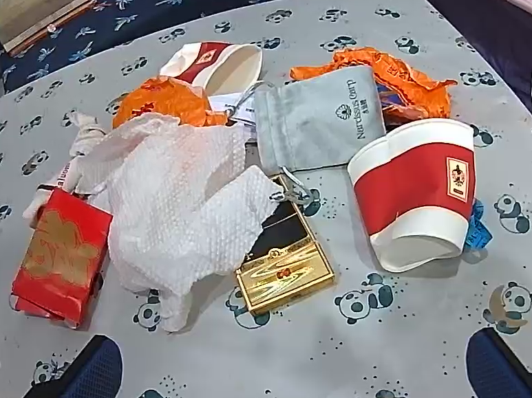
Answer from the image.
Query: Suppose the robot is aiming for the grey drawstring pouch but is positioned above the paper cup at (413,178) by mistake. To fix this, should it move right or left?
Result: left
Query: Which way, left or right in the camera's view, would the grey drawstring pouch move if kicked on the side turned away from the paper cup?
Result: right
